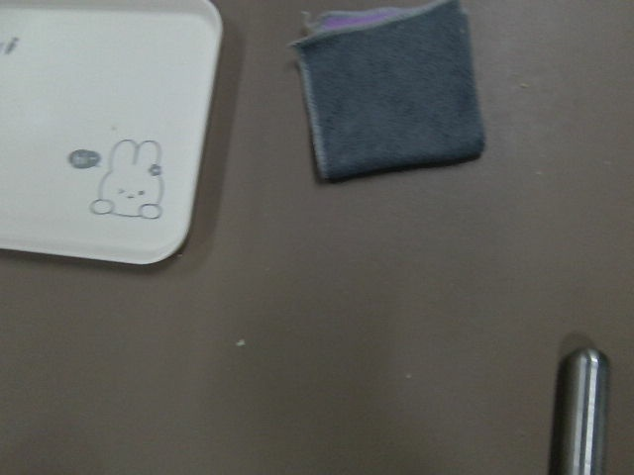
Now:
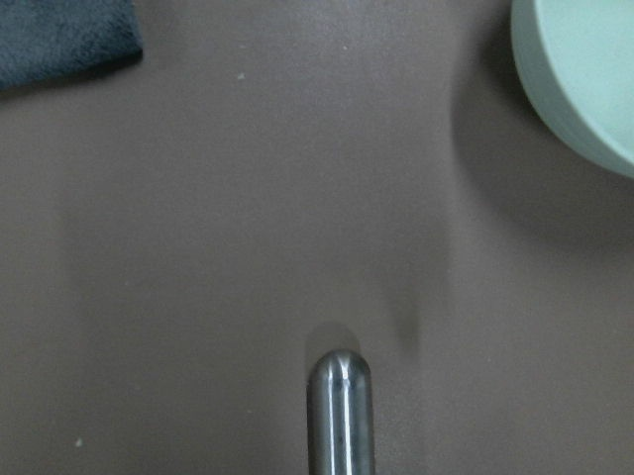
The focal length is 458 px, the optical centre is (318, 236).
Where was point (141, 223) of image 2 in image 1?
[467, 249]
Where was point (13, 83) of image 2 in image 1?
[413, 162]
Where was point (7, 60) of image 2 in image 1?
[415, 151]
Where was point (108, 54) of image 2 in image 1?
[468, 153]
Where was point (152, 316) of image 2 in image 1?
[465, 304]
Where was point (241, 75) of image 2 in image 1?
[539, 172]
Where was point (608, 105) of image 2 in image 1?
out of view
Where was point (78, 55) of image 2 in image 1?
[454, 152]
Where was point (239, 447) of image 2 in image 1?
[508, 398]
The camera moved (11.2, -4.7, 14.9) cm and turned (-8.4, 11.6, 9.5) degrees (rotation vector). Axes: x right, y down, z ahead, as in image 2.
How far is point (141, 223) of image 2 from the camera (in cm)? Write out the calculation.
Same point in image 1: (467, 249)
Lens distortion: small
Without the rotation = (467, 249) rotated by (8.4, -11.6, -9.5) degrees = (365, 166)
Parallax in x = 365 − 141 = 224 px
Pixels from centre = 365 − 318 = 47 px
Depth = (focal length × move right − pixels from centre × move ahead) / parallax = (458 × 11.2 − 47 × 14.9) / 224 = (5129.6 − 700.3) / 224 = 4429.3 / 224 = 19.8 cm
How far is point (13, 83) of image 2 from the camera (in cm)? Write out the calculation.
Same point in image 1: (413, 162)
Lens distortion: small
Without the rotation = (413, 162) rotated by (8.4, -11.6, -9.5) degrees = (302, 86)
Parallax in x = 302 − 13 = 289 px
Pixels from centre = 302 − 318 = -16 px
Depth = (focal length × move right − pixels from centre × move ahead) / parallax = (458 × 11.2 − (-16) × 14.9) / 289 = (5129.6 − (-238.4)) / 289 = 5368 / 289 = 18.6 cm
